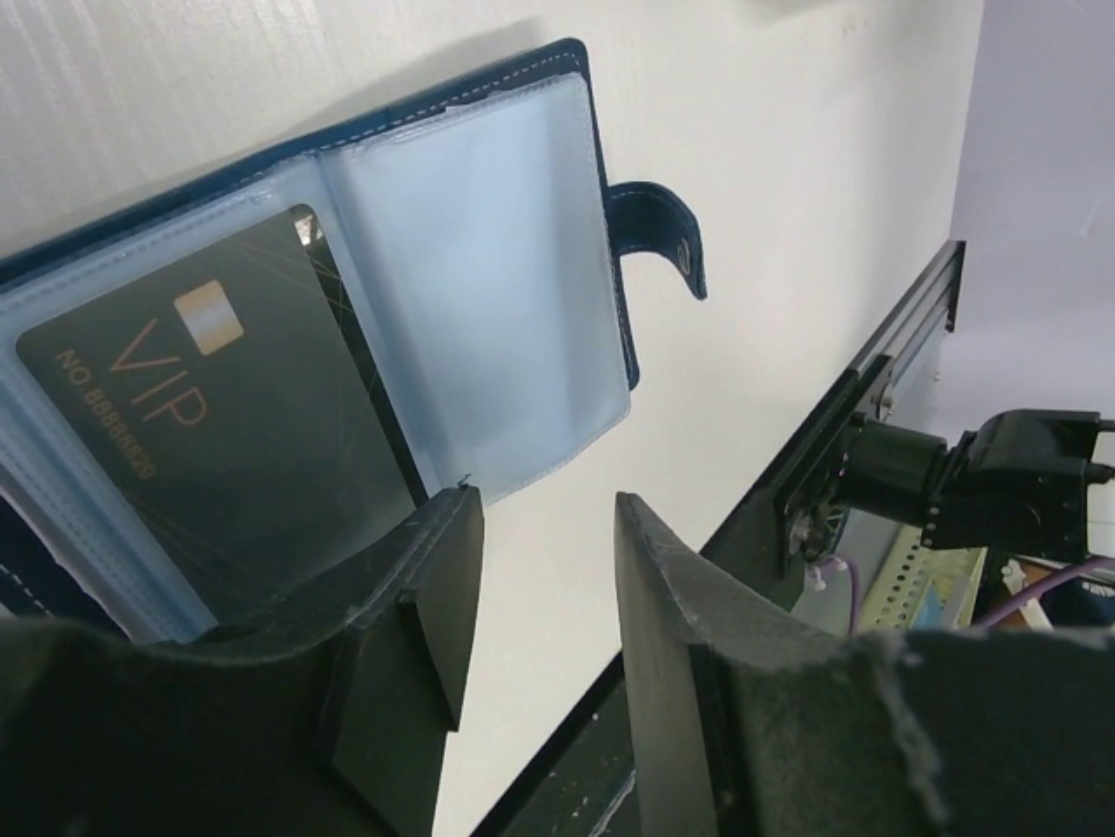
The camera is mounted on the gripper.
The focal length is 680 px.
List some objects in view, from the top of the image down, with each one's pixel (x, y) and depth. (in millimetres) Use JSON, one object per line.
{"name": "blue card holder", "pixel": [222, 389], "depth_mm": 122}
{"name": "black VIP card", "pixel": [232, 391], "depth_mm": 124}

